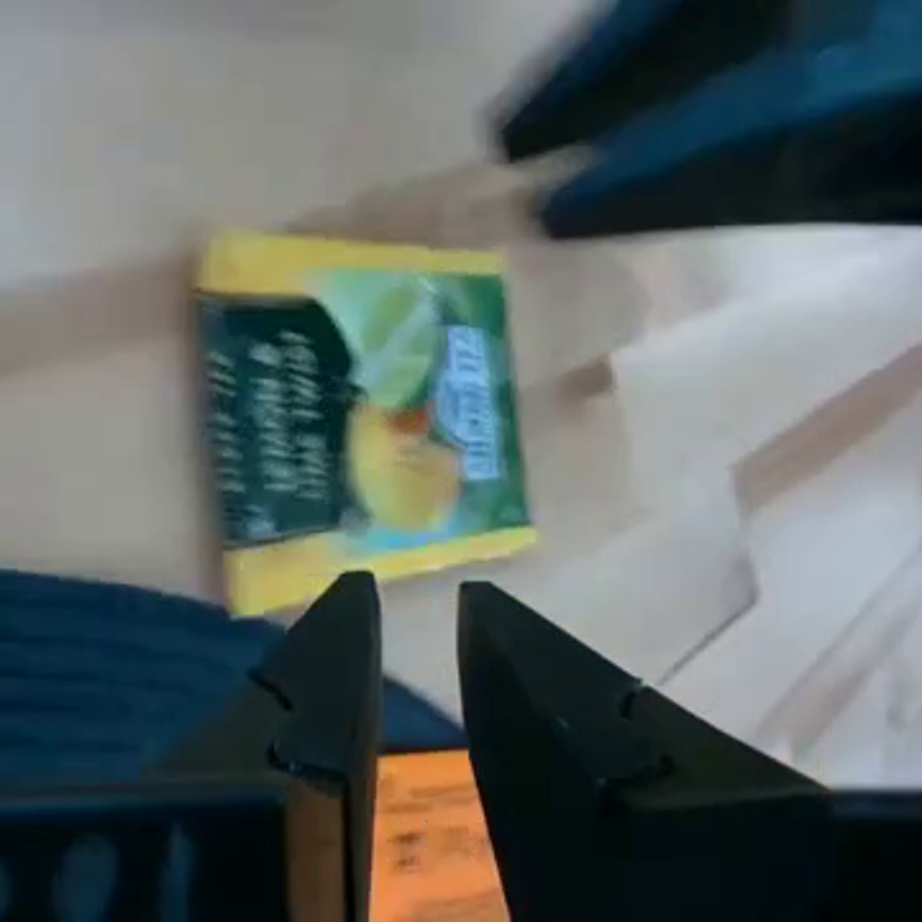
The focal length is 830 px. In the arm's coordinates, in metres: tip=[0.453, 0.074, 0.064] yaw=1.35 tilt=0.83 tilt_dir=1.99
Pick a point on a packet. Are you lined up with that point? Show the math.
Packet: at (359, 421)
Spot straight below the gripper: (245, 601)
Offset right in the image: about 0.022 m
Offset up in the image: about 0.034 m
Image right, in the arm's axes = (cos(yaw), sin(yaw)) = (cos(1.35), sin(1.35)) = (0.219, 0.976)
Image up, in the arm's axes = (-sin(yaw), cos(yaw)) = (-0.976, 0.219)
Move = offset right * image right + offset up * image up = 0.022 * (0.219, 0.976) + 0.034 * (-0.976, 0.219) = (-0.028, 0.029) m
Goal = tip + move = (0.453, 0.074) + (-0.028, 0.029) = (0.425, 0.103) m
Length of the move = sqrt((-0.028)^2 + 0.029^2) = 0.040 m
Lined up (within 0.02 m)? 0.040 >= 0.02, so no
